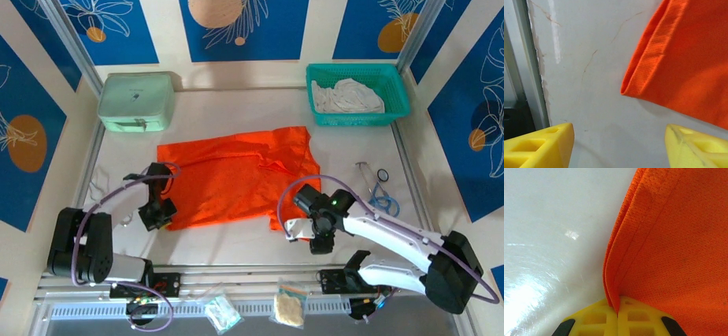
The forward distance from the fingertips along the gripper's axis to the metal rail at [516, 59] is 0.044 m.
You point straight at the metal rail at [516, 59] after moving 0.082 m left and 0.029 m up.
